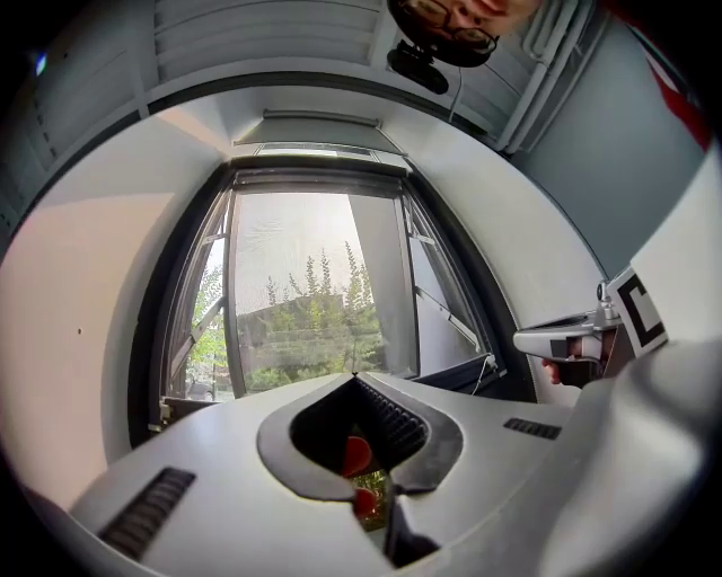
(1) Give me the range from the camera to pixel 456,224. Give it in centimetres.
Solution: 47.1 centimetres
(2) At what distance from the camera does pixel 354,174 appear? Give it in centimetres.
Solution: 58.9 centimetres
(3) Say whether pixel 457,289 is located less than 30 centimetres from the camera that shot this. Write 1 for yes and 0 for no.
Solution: 0
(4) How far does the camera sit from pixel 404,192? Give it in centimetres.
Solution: 65.1 centimetres
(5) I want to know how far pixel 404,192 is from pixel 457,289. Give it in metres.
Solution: 0.469 metres
